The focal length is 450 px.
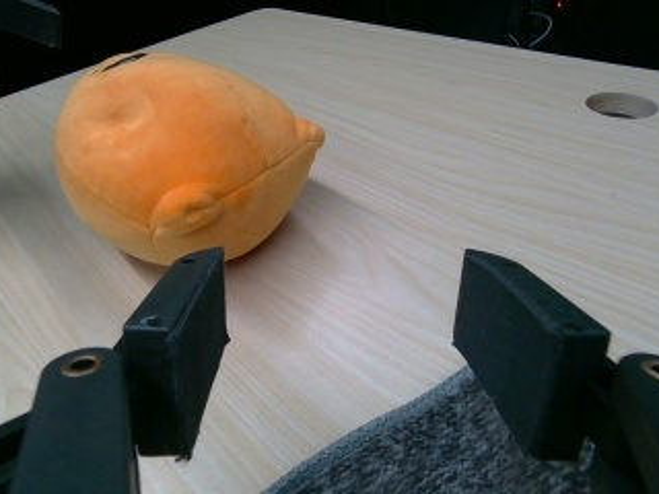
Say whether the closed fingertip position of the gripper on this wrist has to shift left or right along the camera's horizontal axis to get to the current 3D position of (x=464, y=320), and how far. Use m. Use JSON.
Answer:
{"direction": "right", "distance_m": 0.028}

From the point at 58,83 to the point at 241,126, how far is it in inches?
18.33

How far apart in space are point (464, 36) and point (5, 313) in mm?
1694

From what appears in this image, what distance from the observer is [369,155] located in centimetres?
34.3

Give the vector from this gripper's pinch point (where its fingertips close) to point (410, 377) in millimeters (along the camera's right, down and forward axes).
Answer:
(34, 51, 85)

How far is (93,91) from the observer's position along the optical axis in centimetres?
21.1

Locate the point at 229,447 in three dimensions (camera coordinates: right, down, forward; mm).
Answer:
(-40, 81, 178)

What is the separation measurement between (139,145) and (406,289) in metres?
0.150

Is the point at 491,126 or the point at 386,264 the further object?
the point at 491,126

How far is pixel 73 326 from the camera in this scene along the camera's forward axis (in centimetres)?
23.1

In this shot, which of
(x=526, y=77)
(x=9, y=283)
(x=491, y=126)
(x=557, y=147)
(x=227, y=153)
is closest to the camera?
(x=227, y=153)

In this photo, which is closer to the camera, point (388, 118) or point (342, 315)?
point (342, 315)

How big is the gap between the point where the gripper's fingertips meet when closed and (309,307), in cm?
12.2

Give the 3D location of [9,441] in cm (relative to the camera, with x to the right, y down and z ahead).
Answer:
(-4.4, 2.7, 5.8)

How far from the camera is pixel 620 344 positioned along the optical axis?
20.4cm

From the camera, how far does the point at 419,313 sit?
0.225 metres

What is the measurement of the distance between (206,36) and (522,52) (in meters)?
0.421

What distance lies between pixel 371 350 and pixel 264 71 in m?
0.394

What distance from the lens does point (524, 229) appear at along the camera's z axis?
0.267 meters

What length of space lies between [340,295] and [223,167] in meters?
0.089

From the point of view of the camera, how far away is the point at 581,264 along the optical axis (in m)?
0.243

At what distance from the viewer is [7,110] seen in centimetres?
48.1

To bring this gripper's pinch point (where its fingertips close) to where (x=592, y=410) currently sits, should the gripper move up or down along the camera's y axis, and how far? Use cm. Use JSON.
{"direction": "down", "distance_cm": 1.8}

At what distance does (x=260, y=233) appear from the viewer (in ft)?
0.787

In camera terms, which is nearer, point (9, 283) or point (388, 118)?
point (9, 283)

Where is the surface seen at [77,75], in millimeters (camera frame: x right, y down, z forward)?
(-327, -223, 556)

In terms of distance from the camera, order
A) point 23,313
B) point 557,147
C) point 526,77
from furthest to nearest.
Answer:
point 526,77 → point 557,147 → point 23,313
